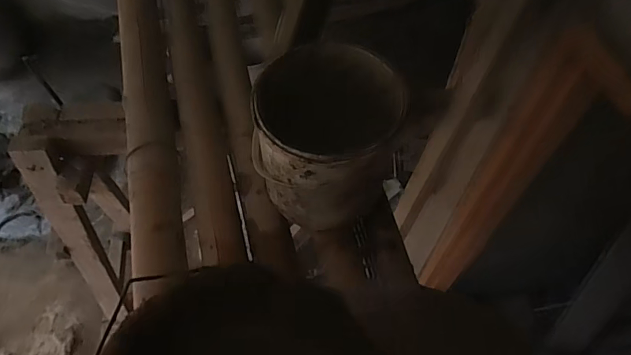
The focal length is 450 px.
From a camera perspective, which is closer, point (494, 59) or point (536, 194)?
point (494, 59)

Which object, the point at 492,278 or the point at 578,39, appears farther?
the point at 492,278

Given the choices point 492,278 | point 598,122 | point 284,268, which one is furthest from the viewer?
point 492,278

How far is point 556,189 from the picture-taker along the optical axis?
73.72 inches

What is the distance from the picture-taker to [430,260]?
137.3 cm

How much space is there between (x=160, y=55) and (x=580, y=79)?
717 millimetres

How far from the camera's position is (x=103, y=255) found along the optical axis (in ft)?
3.340

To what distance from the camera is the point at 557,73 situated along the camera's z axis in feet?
2.404

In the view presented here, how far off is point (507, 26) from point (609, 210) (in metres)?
1.389

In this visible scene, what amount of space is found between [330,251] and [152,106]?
0.396 metres

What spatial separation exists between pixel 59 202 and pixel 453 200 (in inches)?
37.78

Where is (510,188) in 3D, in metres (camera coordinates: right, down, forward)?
(0.438, 0.024, 1.005)

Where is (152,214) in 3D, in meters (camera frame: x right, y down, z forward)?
(-0.228, 0.052, 0.629)

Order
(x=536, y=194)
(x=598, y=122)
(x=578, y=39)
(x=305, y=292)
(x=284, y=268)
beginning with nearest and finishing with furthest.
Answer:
(x=305, y=292) < (x=284, y=268) < (x=578, y=39) < (x=598, y=122) < (x=536, y=194)

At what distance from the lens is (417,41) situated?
0.863 meters

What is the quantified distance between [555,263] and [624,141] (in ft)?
2.342

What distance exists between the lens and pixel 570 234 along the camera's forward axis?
1.945 m

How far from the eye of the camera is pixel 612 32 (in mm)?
608

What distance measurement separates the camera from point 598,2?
622 mm

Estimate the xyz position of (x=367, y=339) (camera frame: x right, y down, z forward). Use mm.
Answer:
(70, 216, 595)

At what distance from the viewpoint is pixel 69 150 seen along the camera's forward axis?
31.96 inches

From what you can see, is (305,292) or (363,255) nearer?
(305,292)

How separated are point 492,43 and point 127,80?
62.1 cm
